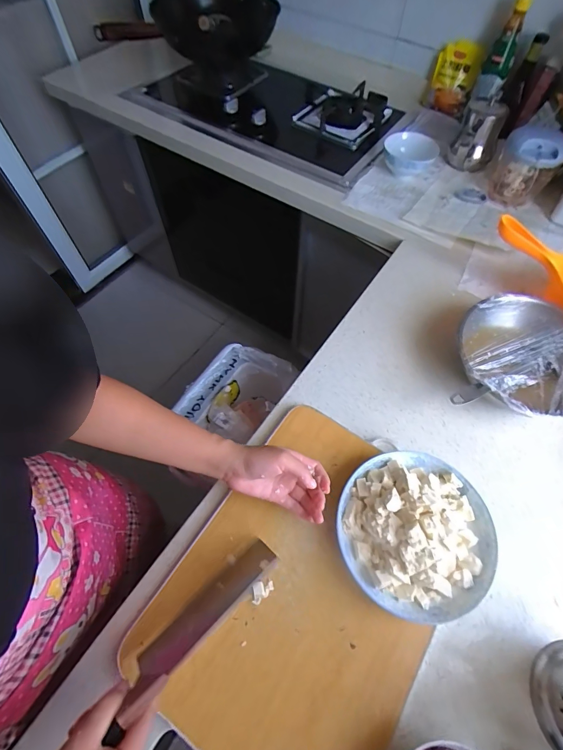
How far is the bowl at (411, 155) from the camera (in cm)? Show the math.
Edges: (383, 152), (439, 152)
Real size ≈ 13.3 cm
Apparent size = 439 - 383 = 56 px
Focal length ≈ 360 px
Distance from the camera = focal length · real size / apparent size = 360 · 13.3 / 56 = 85.5 cm
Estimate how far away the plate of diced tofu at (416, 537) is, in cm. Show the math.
Edges: (416, 453), (416, 623)
Real size ≈ 21.1 cm
Apparent size = 623 - 453 = 170 px
Distance from the camera = focal length · real size / apparent size = 360 · 21.1 / 170 = 44.7 cm
